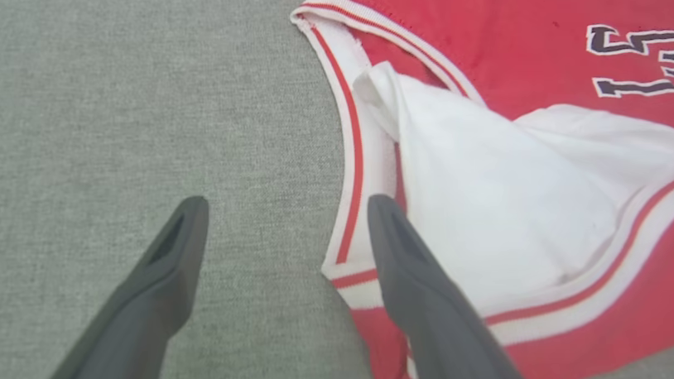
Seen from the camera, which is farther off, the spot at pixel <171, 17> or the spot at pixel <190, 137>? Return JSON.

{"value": "spot at pixel <171, 17>"}

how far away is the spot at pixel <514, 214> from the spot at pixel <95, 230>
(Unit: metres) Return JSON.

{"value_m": 0.159}

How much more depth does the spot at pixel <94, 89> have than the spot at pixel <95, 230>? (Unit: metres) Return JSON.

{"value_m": 0.031}

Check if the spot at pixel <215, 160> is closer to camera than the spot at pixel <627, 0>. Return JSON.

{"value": true}

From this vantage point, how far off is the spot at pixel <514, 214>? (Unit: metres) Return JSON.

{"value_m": 0.153}

